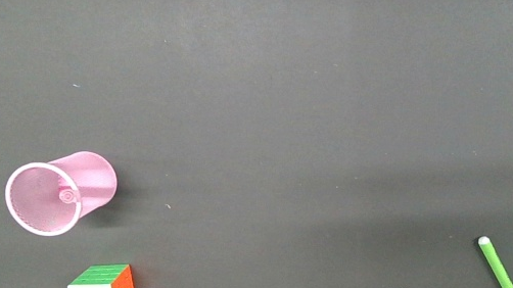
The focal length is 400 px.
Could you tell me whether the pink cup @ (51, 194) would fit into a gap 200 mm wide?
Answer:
yes
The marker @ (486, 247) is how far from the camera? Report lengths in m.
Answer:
around 0.540 m
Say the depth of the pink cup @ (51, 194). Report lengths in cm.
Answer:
around 51.6 cm
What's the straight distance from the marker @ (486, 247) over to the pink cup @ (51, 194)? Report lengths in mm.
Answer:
around 587 mm
